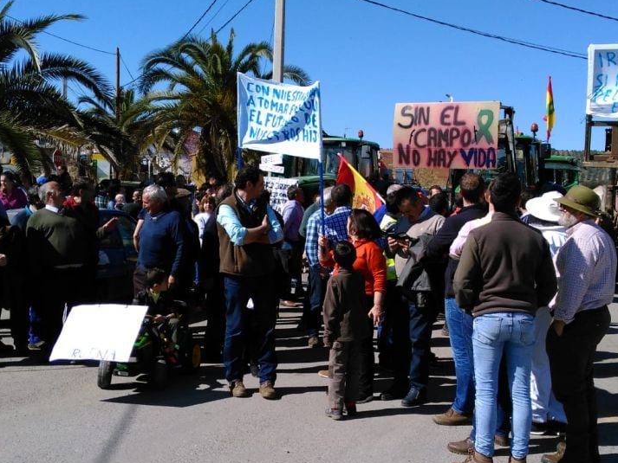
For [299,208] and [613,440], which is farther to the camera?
[299,208]

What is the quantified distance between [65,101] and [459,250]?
12362mm

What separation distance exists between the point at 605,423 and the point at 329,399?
2276mm

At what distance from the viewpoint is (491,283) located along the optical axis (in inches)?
168

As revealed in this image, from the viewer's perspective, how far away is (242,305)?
625cm

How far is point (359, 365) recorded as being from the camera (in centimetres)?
575

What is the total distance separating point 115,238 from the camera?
362 inches

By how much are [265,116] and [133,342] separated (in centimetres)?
256

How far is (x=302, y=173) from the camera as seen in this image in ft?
58.6

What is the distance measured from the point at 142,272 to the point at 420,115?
678cm

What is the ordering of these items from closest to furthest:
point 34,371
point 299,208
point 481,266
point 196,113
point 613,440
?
point 481,266, point 613,440, point 34,371, point 299,208, point 196,113

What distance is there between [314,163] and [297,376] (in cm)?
1158

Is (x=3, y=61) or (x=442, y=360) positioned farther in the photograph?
(x=3, y=61)

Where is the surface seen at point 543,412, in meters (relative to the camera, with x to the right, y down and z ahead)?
(1.78, 1.37, 5.23)

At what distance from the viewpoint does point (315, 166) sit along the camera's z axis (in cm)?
1830

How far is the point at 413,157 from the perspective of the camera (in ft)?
40.5

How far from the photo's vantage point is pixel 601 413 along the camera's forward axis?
590cm

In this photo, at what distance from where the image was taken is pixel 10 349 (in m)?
7.81

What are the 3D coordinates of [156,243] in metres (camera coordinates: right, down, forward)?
(-1.47, 0.12, 6.89)

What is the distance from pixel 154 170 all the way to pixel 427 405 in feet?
71.8

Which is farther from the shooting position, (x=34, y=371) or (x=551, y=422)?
(x=34, y=371)

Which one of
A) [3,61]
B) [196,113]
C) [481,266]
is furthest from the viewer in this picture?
[196,113]

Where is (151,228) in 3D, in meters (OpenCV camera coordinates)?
(-1.54, -0.04, 6.97)
